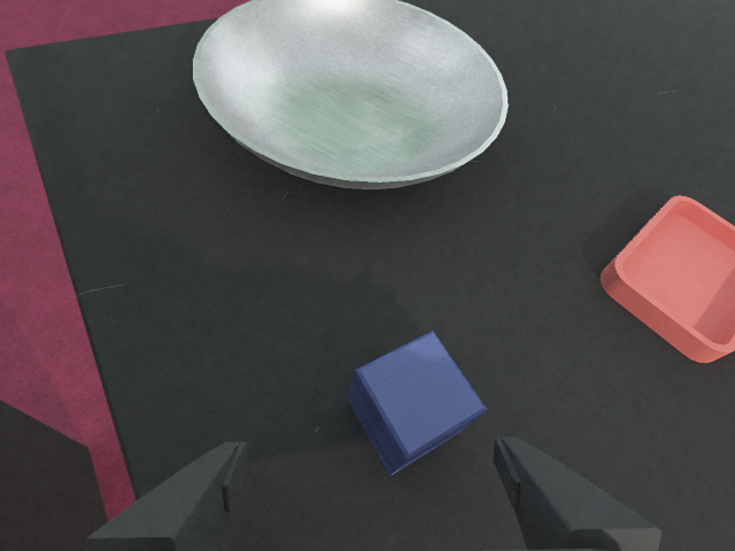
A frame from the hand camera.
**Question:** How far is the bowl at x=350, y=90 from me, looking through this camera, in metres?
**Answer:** Roughly 0.306 m

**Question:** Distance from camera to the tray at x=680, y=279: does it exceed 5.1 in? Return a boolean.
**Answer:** True

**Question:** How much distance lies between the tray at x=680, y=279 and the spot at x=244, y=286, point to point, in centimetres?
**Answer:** Roughly 24.1 cm

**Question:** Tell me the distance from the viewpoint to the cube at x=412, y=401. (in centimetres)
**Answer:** Roughly 16.0 cm

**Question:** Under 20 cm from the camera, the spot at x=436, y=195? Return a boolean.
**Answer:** False

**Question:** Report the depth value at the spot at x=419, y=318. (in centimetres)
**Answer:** Roughly 22.1 cm

